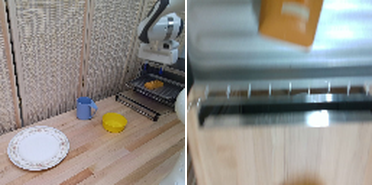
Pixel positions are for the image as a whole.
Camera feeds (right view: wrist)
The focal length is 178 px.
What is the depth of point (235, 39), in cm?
17.5
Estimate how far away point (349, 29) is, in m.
0.172
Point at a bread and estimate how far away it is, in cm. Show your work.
Position in the image: (288, 20)
Opposite edges: (260, 20), (316, 24)
Span in the image = √((316 − 260)² + (24 − 20)²) = 56 px
Real span ≈ 4.4 cm
Distance from the camera = focal length × real span ÷ span in the image = 178 × 4.4 ÷ 56 = 14.0 cm
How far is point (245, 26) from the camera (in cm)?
17.0
